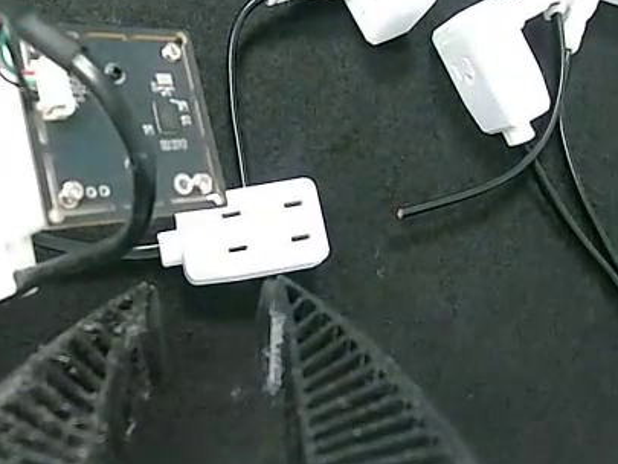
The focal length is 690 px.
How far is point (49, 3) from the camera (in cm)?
26.7
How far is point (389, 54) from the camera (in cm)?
28.9
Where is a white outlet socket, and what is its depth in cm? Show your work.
Position in the image: (246, 231)
Edge pixels: (161, 249), (323, 219)
Apparent size = sqrt((323 - 161)^2 + (249 - 219)^2) = 165 px
Real size ≈ 5.7 cm
Distance = focal length * real size / apparent size = 690 * 5.7 / 165 = 23.8 cm
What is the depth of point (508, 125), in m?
0.273
